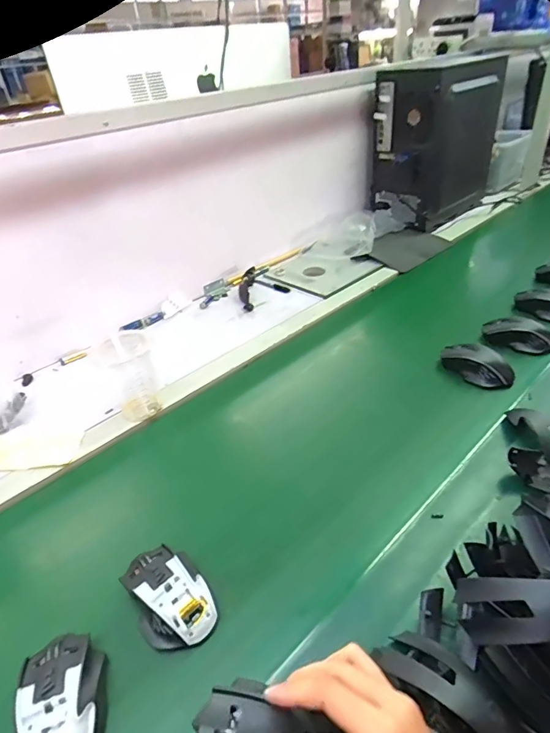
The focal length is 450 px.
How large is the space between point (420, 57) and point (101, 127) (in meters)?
1.341

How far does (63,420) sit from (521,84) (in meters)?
1.759

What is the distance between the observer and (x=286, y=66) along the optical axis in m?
1.191

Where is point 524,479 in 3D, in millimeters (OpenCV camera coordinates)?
(302, 137, 539)

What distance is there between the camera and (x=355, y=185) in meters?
1.271

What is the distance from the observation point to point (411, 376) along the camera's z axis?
783 millimetres

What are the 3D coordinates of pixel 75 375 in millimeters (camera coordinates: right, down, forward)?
(-373, 18, 832)

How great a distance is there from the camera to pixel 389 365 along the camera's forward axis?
79.8 centimetres

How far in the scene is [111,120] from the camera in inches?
30.50

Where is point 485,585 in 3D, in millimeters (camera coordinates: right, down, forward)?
(186, 194, 395)

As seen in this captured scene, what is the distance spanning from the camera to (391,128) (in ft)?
3.800

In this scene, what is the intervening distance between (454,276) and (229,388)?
0.652m

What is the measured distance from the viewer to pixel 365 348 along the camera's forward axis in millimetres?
812

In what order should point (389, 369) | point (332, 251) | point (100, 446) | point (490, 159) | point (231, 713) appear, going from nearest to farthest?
point (231, 713) < point (100, 446) < point (389, 369) < point (332, 251) < point (490, 159)

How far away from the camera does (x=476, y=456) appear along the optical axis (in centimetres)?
59.1

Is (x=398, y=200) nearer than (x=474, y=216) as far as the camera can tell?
Yes

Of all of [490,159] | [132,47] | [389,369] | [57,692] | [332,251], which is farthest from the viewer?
[490,159]

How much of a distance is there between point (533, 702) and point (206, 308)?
852 millimetres

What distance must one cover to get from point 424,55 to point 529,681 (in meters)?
1.862

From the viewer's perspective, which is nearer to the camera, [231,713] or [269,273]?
[231,713]

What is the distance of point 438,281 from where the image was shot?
1.111 meters

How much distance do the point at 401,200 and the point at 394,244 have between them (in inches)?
4.52

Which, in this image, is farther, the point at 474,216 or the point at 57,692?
the point at 474,216
